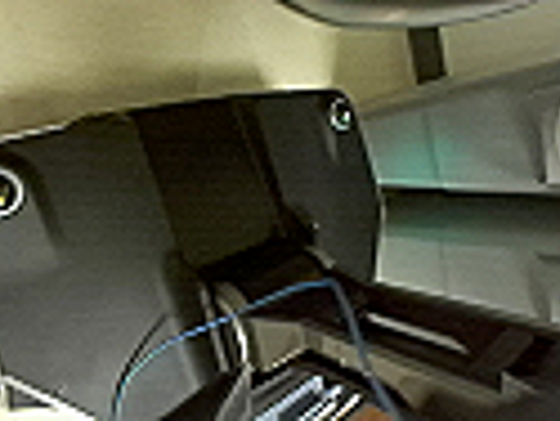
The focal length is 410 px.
I'd like the distance from the camera to point x=526, y=244. In centimetres, please. Roughly is fine. Leave out the unit. Answer: 73
In terms of depth, which comes first from the camera: point x=392, y=365 or point x=56, y=239? Answer: point x=392, y=365
Who's farther from the camera here, point x=512, y=347 or point x=383, y=347? Answer: point x=383, y=347
Verify: point x=405, y=132 has smaller depth from the camera than point x=499, y=329. Answer yes or no. Answer: No
How far is it from point x=526, y=244 over to point x=499, y=329 in centimetres? Roughly is fine. Leave out the unit. Answer: 48
What distance is there between point x=392, y=365 and point x=512, y=347 in centimetres? Roughly is fine. Leave out the unit. Answer: 10
